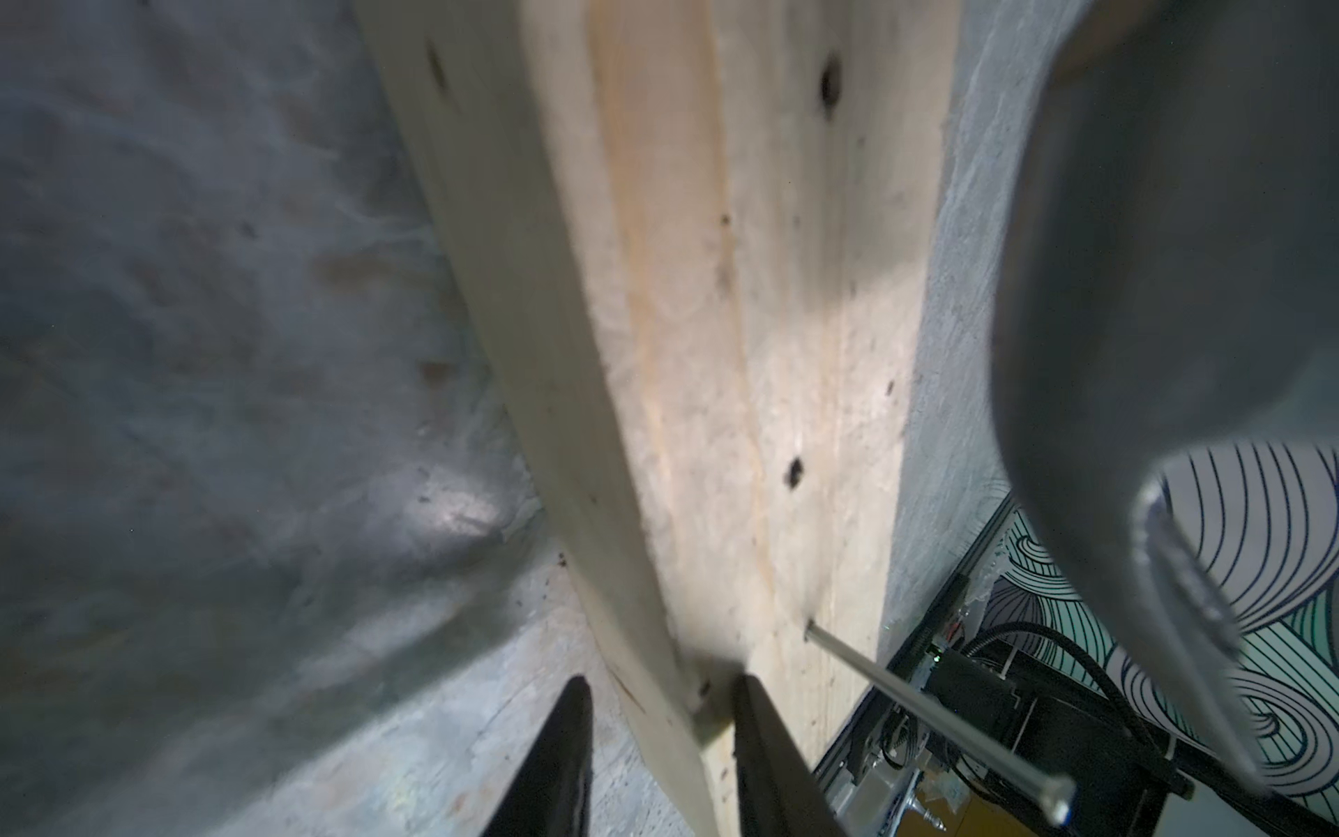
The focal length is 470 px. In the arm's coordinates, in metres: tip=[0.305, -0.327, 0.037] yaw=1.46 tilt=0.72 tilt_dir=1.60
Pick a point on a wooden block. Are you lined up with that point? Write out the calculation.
Wooden block: pixel (676, 164)
Spot straight below the gripper: (661, 693)
Offset right in the image ~ -0.009 m, ignoring height (the point only appears right of the landing spot because of the viewpoint)
Offset up in the image ~ 0.088 m
Image right, in the arm's axes = (cos(yaw), sin(yaw)) = (cos(1.46), sin(1.46)) = (0.111, 0.994)
Image up, in the arm's axes = (-sin(yaw), cos(yaw)) = (-0.994, 0.111)
Move = offset right * image right + offset up * image up = -0.009 * (0.111, 0.994) + 0.088 * (-0.994, 0.111) = (-0.088, 0.001) m
Goal = tip + move = (0.305, -0.327) + (-0.088, 0.001) = (0.217, -0.326) m
Distance to move = sqrt((-0.088)**2 + 0.001**2) = 0.088 m
Lined up (within 0.02 m)? 0.088 >= 0.02, so no
